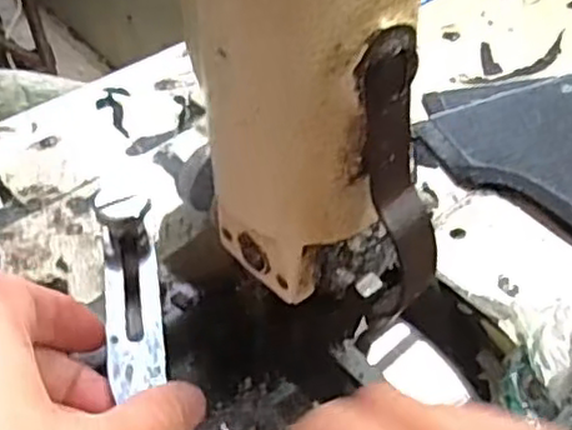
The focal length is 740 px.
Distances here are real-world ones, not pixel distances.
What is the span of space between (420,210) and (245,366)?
108 mm

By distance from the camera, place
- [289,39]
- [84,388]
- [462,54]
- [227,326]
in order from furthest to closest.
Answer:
[462,54]
[227,326]
[84,388]
[289,39]

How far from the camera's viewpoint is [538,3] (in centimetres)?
41.8

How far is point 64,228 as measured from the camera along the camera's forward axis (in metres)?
0.302

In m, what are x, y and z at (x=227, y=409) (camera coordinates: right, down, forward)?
(-0.019, 0.065, 0.248)

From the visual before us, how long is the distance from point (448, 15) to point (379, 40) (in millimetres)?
276

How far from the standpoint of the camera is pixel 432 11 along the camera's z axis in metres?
0.407

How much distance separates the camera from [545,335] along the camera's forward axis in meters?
0.265

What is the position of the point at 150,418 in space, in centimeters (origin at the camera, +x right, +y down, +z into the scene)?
(-3.5, 5.3, 19.7)

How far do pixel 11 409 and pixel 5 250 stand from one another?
14.1 cm

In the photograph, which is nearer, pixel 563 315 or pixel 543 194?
pixel 563 315

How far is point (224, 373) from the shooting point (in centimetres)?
26.0

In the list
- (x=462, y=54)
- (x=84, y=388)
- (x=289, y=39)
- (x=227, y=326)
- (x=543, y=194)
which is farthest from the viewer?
(x=462, y=54)

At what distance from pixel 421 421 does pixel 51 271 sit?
0.169 metres

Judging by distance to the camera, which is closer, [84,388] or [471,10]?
[84,388]

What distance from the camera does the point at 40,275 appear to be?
11.23 inches

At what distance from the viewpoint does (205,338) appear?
26.9 centimetres

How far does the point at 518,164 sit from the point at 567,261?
0.051 metres

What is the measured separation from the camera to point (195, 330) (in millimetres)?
271

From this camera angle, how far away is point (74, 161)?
0.330m

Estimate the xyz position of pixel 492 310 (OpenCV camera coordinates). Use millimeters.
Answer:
(76, 35, 270)

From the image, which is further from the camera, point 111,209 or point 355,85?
point 111,209
